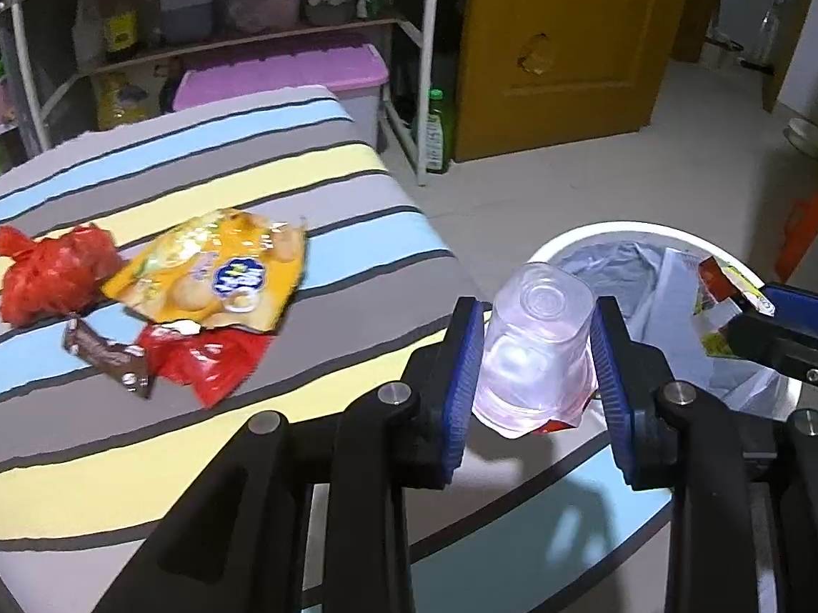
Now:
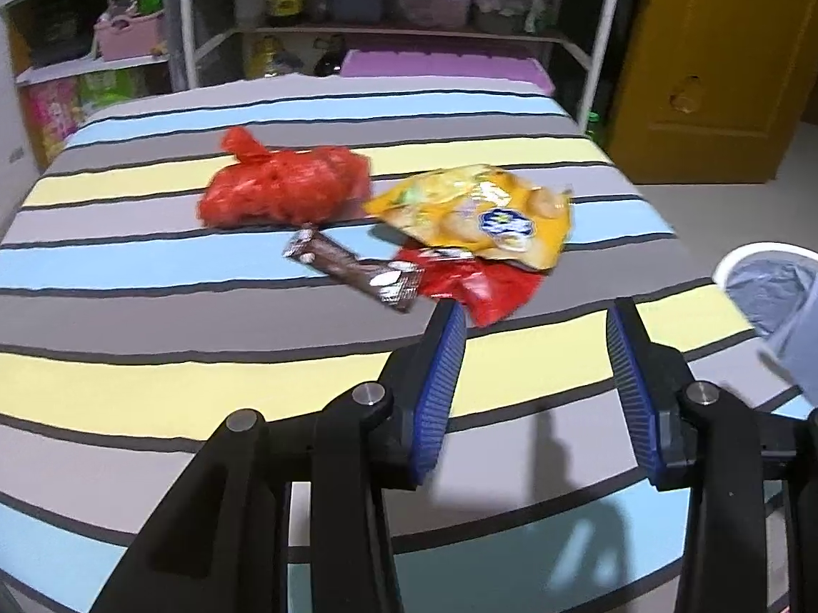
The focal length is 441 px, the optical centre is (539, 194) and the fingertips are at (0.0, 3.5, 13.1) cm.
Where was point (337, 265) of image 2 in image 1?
[91, 356]
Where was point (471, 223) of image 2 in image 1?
[204, 285]
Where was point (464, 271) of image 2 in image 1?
[189, 346]
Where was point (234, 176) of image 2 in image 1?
[14, 276]
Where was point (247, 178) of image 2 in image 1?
[21, 276]
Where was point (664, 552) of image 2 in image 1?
out of view
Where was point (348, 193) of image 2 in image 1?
[93, 275]
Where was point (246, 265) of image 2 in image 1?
[39, 363]
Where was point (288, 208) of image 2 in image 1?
[53, 300]
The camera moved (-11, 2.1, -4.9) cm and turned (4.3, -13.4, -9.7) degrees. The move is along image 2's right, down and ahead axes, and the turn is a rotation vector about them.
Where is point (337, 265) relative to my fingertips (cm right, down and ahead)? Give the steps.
Match in image 1: (91, 356)
Lens distortion: too large to triangulate
Depth by eye ≈ 23.3 cm
Right of the camera ≈ -11.7 cm
Down from the camera ≈ 4.1 cm
Offset = (right, down, depth) - fingertips = (-11.7, 4.1, 23.3) - (0.0, 3.5, 13.1) = (-11.7, 0.6, 10.2) cm
Between the fingers? no
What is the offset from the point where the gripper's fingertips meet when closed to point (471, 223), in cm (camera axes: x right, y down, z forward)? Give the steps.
Match in image 1: (204, 285)
Lens distortion: too large to triangulate
Depth by eye ≈ 28.5 cm
Right of the camera = (x - centre x) × depth / focal length = (471 - 539) × 28.5 / 441 = -4.4 cm
Down from the camera = (y - centre y) × depth / focal length = (223 - 194) × 28.5 / 441 = 1.9 cm
Offset = (right, down, depth) - fingertips = (-4.4, 1.9, 28.5) - (0.0, 3.5, 13.1) = (-4.4, -1.6, 15.4) cm
Between the fingers? no
